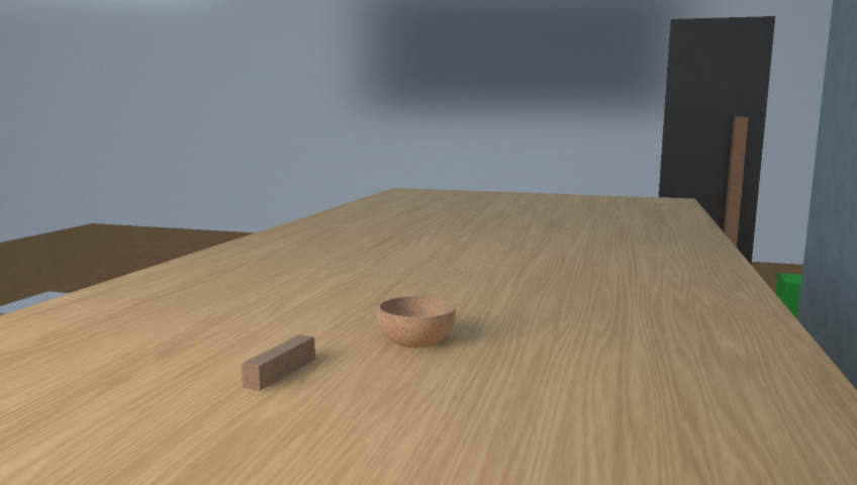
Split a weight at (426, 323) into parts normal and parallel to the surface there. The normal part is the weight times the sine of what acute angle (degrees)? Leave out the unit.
4
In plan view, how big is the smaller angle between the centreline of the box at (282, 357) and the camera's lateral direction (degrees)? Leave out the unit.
66
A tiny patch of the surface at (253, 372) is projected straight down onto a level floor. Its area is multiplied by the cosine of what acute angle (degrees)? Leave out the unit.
90
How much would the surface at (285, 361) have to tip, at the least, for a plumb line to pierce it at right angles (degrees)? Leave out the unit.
90
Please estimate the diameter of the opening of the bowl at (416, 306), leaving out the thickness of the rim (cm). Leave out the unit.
8.0
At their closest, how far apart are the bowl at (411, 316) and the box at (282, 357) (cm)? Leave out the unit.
7.5
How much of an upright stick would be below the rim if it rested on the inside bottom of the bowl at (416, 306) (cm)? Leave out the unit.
3.6
